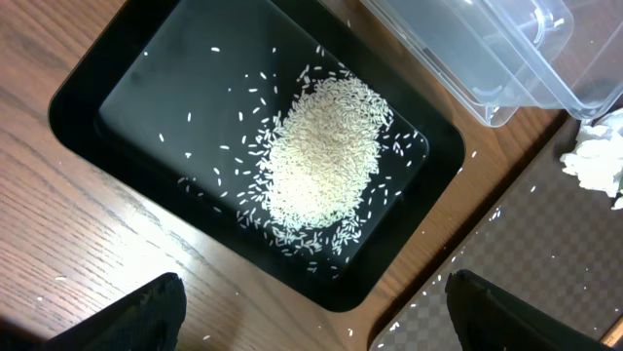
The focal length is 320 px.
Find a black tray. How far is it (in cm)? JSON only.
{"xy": [150, 76], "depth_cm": 24.4}
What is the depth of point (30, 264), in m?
0.247
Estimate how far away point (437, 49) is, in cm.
28.0
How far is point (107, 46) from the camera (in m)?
0.208
